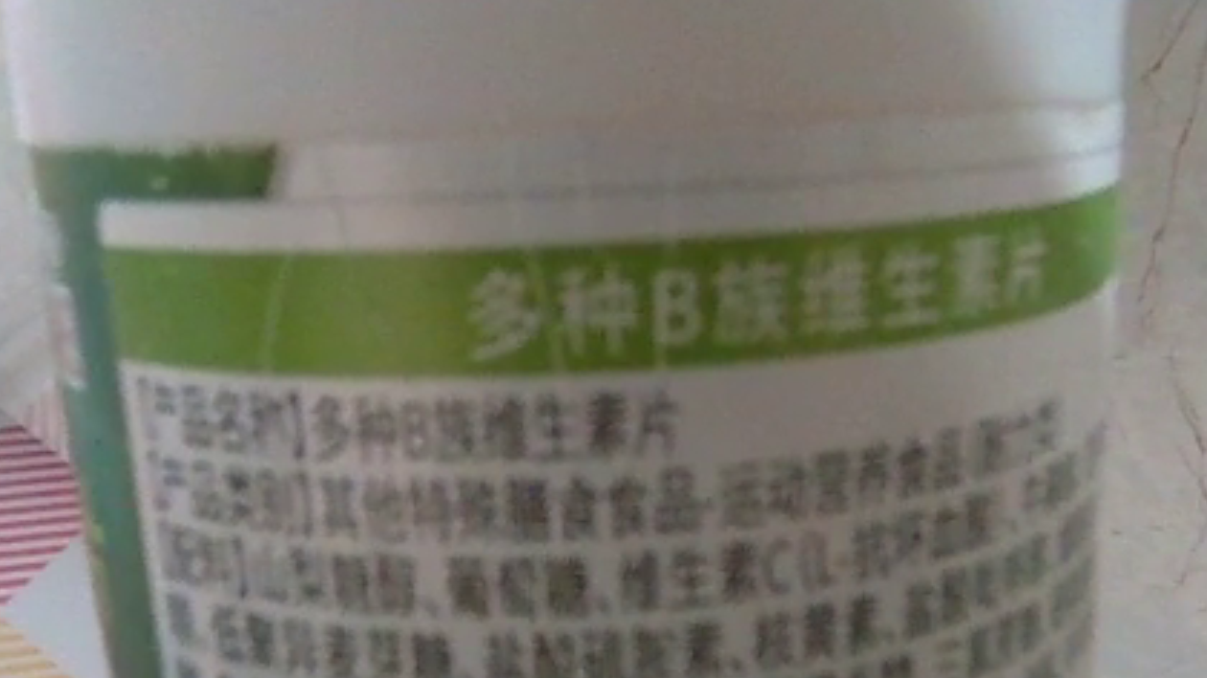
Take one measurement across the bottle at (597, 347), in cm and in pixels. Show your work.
True size ≈ 4.7 cm
Edges: (58, 347), (1104, 347)
Size in pixels = 1104 - 58 = 1046 px
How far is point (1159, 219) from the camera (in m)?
0.10
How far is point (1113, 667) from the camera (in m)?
0.16
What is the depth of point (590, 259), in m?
0.04
